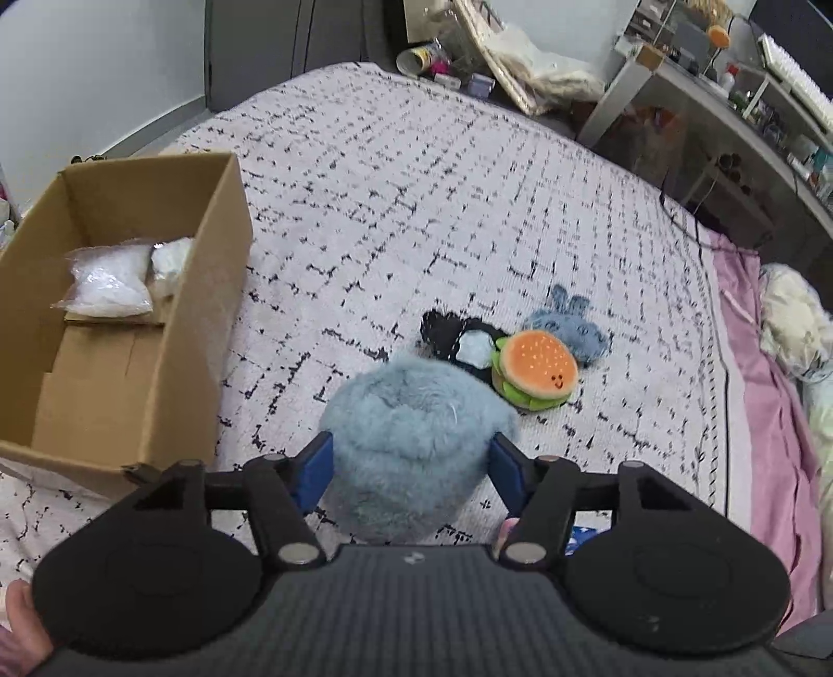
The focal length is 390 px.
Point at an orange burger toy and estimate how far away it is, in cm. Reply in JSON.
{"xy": [533, 367], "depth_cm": 22.3}
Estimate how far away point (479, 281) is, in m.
0.30
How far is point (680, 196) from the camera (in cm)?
77.2
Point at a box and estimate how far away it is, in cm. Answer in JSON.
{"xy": [102, 405], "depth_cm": 19.1}
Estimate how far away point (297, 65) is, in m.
1.03
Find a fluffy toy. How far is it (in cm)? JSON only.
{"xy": [412, 426], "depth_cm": 15.0}
